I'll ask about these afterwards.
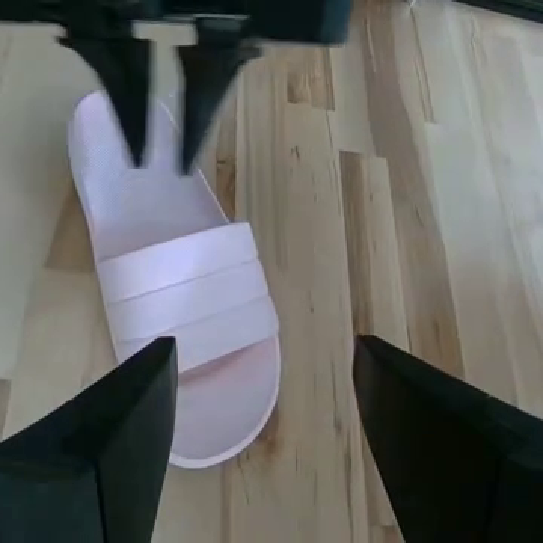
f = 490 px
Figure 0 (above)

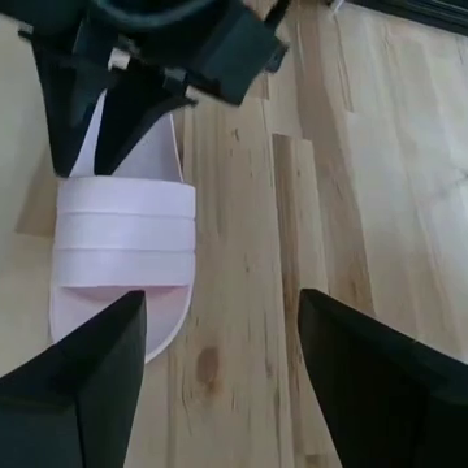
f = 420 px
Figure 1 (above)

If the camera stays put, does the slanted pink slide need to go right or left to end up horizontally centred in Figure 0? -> right
